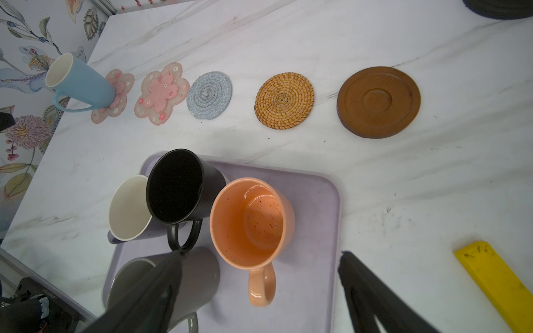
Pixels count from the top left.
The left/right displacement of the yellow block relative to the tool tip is 22.7 centimeters right.
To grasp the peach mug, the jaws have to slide left.
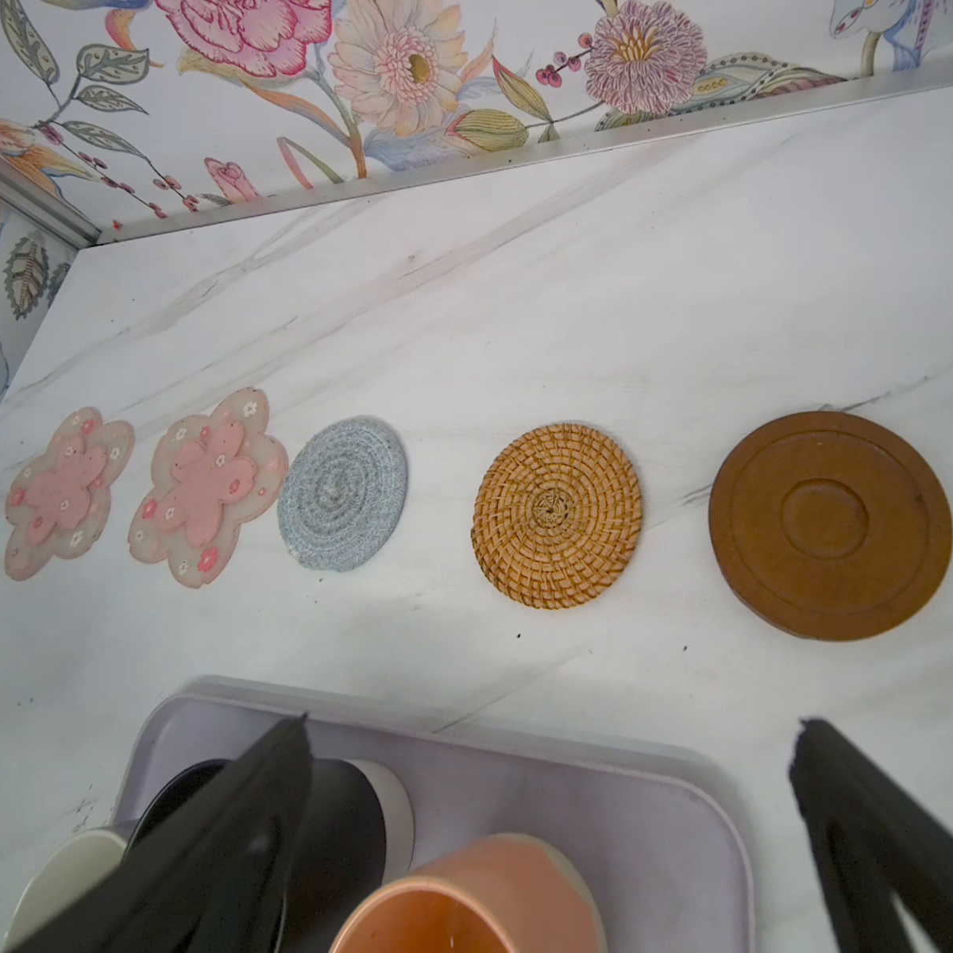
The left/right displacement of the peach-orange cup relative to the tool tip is 1.8 centimeters left.
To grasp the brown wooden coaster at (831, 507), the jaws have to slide right.
